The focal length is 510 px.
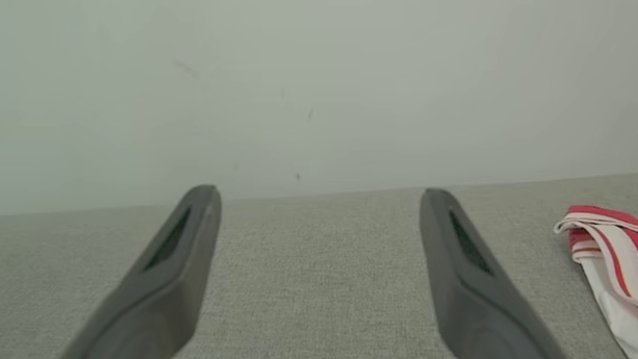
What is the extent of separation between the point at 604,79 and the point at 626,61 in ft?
0.105

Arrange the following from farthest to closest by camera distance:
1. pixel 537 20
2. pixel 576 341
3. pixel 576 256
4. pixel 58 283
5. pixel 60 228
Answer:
pixel 537 20 → pixel 60 228 → pixel 58 283 → pixel 576 256 → pixel 576 341

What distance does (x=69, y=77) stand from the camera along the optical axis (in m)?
0.693

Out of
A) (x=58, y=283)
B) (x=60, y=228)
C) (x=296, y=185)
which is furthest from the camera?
(x=296, y=185)

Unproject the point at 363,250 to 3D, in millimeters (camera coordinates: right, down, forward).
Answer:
(30, 47, 353)

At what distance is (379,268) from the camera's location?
333 mm

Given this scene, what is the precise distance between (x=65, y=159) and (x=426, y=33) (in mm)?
547

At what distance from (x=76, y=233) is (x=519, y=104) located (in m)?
0.526

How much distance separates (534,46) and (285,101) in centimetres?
32.1

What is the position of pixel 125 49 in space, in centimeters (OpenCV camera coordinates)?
(-25.7, -17.2, 66.5)

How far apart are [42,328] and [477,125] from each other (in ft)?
1.753

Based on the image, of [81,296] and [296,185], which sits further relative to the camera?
[296,185]

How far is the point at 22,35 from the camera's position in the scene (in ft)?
2.206

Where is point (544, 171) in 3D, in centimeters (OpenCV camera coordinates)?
(30.3, -1.1, 68.4)

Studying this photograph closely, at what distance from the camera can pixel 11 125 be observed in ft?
2.427

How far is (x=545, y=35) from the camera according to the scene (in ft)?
1.971

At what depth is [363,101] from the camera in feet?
2.184

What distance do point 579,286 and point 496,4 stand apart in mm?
405

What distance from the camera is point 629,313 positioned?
0.863 ft

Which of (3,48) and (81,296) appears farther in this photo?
(3,48)

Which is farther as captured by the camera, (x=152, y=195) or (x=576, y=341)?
(x=152, y=195)

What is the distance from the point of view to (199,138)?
28.21 inches

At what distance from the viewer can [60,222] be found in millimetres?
467
